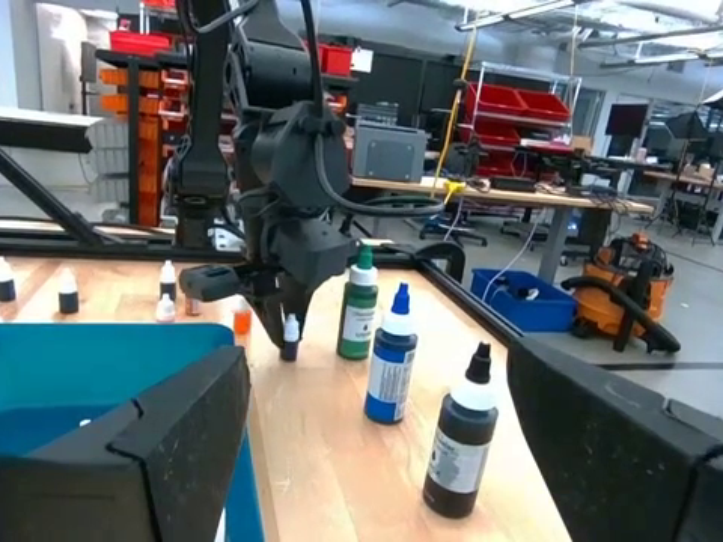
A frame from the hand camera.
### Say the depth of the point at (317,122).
34.7 cm or so.

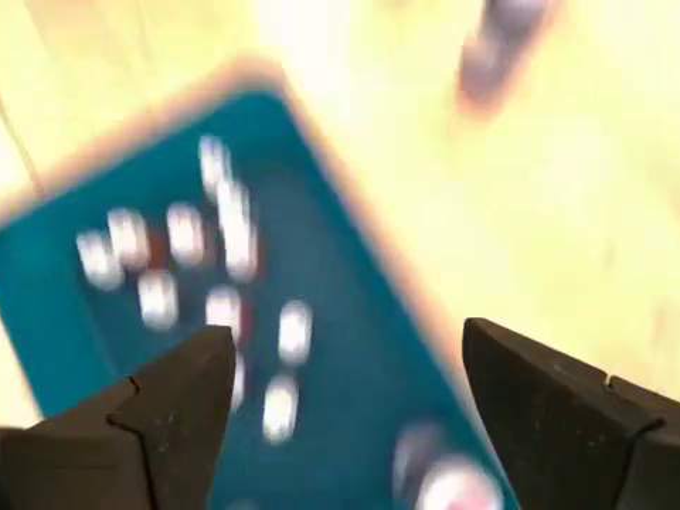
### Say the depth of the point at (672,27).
30.2 cm or so.

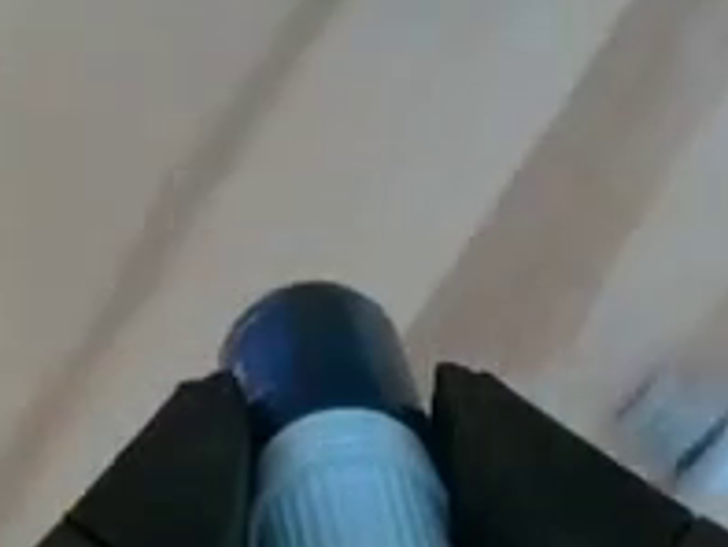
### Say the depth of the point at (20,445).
19.6 cm or so.

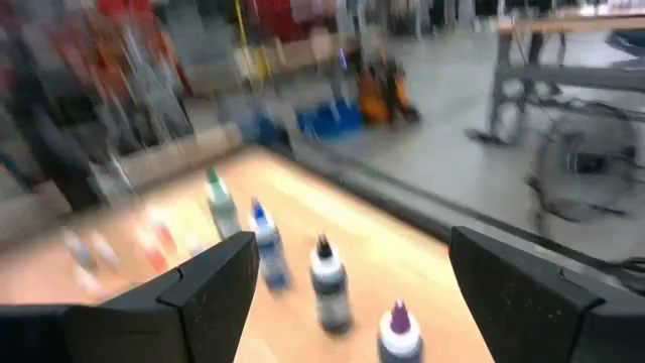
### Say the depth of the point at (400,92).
279.6 cm or so.

